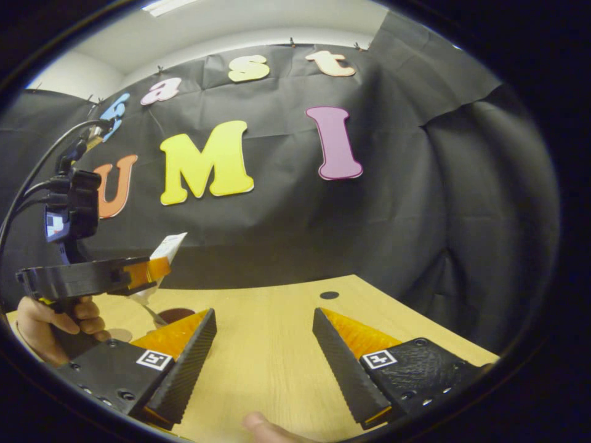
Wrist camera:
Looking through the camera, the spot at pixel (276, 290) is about 60.7 cm away.
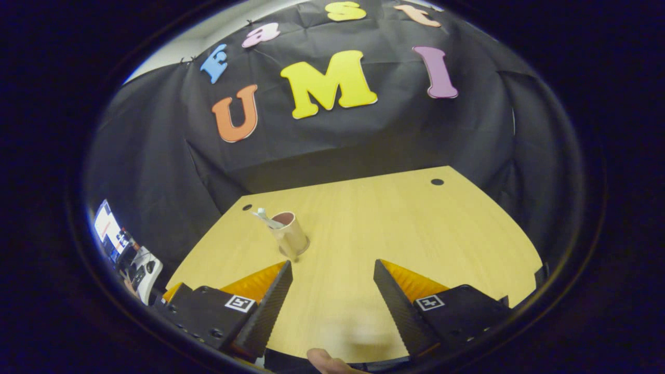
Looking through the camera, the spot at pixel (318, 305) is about 26.7 cm away.
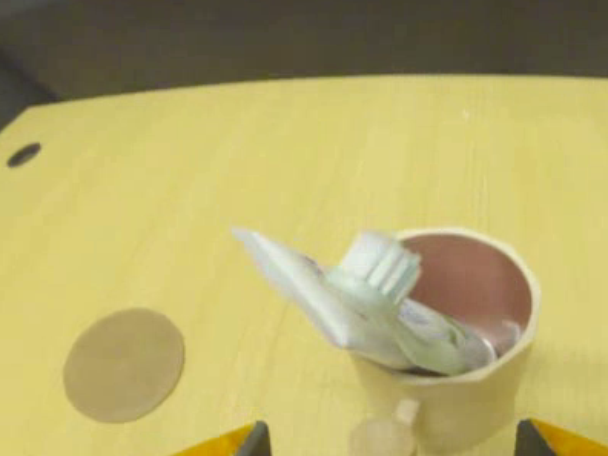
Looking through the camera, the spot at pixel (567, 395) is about 22.8 cm away.
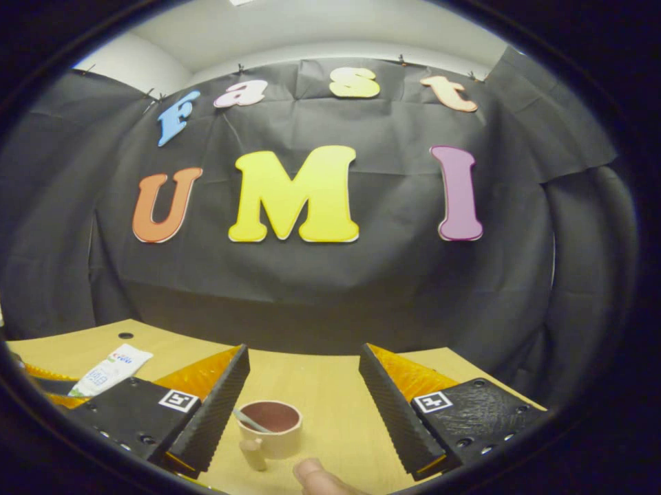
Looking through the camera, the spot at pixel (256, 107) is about 67.5 cm away.
